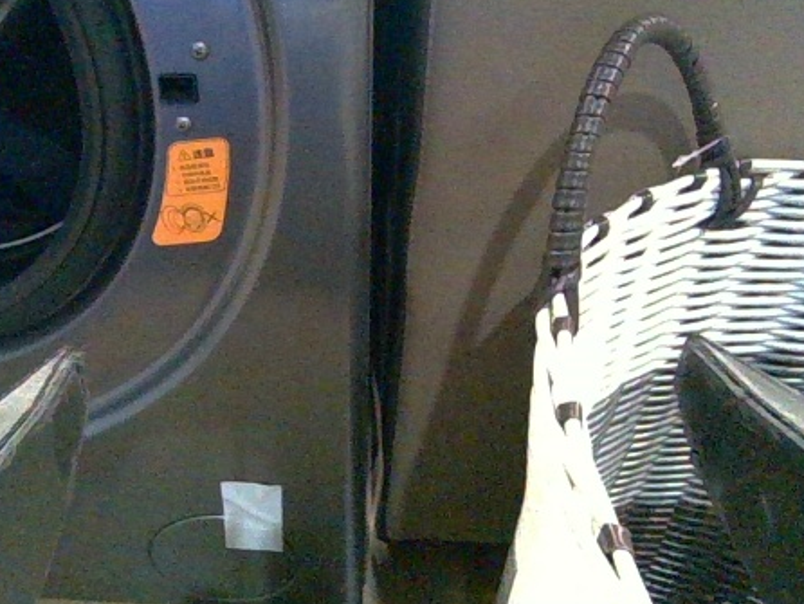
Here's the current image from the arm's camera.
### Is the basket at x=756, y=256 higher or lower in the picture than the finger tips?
higher

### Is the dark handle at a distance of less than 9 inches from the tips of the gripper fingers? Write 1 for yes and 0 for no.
1

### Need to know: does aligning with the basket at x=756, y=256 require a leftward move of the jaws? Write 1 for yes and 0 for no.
0

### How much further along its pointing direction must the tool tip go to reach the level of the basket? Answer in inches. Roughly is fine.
8 inches

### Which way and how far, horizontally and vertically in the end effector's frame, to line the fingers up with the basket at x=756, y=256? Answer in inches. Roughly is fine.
8 inches to the right; 5 inches down

